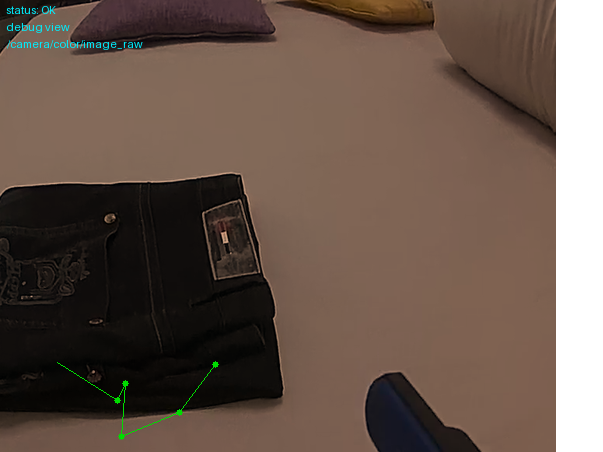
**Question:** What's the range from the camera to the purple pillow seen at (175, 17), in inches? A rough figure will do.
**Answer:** about 38 inches

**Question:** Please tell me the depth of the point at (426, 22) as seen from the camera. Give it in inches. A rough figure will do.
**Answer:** about 48 inches

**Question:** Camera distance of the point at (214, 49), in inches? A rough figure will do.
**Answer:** about 39 inches

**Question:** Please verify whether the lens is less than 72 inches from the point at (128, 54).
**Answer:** yep

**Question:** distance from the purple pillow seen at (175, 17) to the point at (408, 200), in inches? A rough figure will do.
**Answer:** about 28 inches

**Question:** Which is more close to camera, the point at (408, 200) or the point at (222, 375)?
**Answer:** the point at (222, 375)

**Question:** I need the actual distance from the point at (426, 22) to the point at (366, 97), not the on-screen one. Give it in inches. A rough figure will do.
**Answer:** about 24 inches

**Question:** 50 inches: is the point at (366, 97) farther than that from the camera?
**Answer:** nope

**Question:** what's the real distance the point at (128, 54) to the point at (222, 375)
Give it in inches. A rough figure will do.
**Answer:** about 33 inches

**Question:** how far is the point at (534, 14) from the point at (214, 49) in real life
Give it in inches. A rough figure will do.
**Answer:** about 26 inches

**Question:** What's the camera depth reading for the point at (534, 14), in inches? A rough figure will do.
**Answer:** about 24 inches

